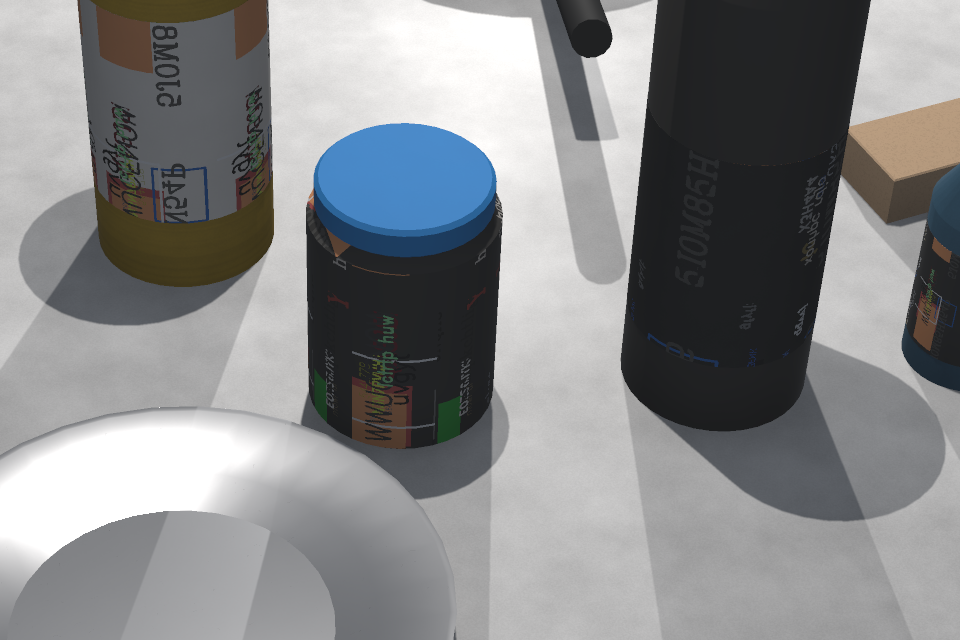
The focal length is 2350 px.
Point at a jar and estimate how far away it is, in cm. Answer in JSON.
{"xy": [402, 285], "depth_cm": 100.1}
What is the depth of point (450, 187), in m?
1.01
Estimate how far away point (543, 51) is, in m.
1.32
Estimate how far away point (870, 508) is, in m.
1.06
